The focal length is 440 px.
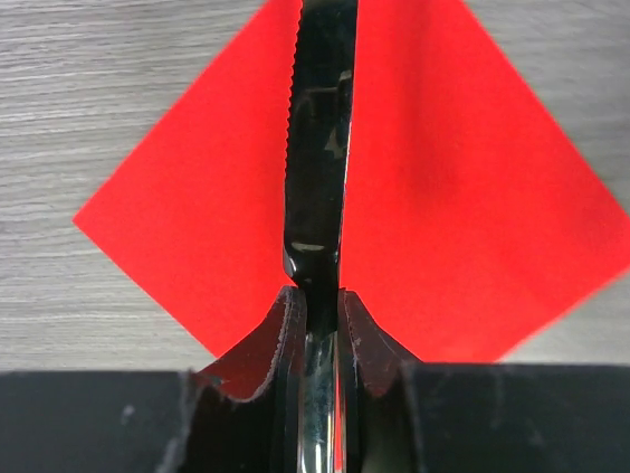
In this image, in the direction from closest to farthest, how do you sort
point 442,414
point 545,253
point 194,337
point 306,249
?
point 442,414 → point 306,249 → point 545,253 → point 194,337

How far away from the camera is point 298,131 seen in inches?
5.28

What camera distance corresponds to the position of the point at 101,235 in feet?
0.74

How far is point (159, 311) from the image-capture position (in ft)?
0.77

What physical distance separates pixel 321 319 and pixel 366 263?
0.245 ft

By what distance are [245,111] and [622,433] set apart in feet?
0.64

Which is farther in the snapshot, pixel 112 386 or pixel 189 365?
pixel 189 365

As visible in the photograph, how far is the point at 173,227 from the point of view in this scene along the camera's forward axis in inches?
8.71

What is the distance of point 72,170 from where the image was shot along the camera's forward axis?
219mm

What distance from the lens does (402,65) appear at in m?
0.19

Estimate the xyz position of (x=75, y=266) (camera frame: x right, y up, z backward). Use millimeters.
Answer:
(-126, -16, -233)

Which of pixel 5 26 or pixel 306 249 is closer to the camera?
pixel 306 249

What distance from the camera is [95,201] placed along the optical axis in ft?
0.72

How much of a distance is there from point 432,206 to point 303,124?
94 mm

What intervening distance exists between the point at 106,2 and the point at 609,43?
216 millimetres

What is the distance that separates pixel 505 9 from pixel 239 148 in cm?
12.9

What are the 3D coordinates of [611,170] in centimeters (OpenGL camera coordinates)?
(13.4, 3.0, -19.2)

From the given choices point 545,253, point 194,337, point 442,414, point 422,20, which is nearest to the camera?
point 442,414

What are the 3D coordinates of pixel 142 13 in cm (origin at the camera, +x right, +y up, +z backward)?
(-7.6, 9.7, -19.6)

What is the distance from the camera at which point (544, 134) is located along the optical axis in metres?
0.19

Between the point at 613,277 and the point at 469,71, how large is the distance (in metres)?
0.12

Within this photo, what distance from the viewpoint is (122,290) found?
0.768 ft

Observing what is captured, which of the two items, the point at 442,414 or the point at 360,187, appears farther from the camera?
the point at 360,187
